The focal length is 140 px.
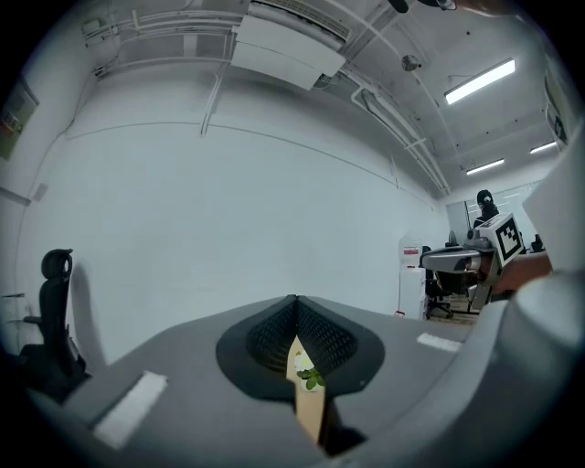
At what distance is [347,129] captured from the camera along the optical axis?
141.6cm

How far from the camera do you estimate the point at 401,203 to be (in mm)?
1769

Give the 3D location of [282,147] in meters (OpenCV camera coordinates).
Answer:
(-0.080, -0.670, 0.979)

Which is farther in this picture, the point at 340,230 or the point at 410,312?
the point at 410,312

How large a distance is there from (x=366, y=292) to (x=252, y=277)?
107.7cm

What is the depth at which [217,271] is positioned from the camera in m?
0.700

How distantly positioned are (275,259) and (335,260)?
0.498 m

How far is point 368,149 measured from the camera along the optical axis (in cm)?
155.5

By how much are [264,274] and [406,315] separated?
1969 mm

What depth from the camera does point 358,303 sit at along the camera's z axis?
3.703 feet

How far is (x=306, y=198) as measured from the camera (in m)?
1.010

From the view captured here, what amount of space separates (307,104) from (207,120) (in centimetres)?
108.5

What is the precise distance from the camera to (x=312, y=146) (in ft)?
3.642

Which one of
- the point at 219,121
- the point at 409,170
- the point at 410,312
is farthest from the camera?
the point at 409,170

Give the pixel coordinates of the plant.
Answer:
(305, 374)

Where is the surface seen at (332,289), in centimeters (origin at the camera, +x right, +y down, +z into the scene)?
(30.5, 44.1, 101.0)

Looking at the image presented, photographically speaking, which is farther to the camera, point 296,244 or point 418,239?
point 418,239

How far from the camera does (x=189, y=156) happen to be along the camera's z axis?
68.3 centimetres
